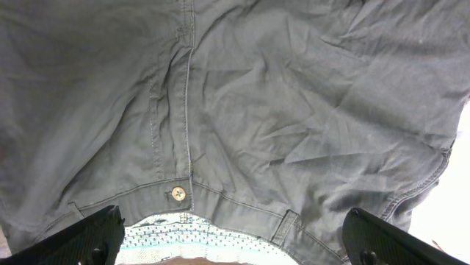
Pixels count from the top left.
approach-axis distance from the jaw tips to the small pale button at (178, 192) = 14 cm.
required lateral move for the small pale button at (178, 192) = Left.
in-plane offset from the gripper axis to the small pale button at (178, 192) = 6 cm left; 10 cm down.
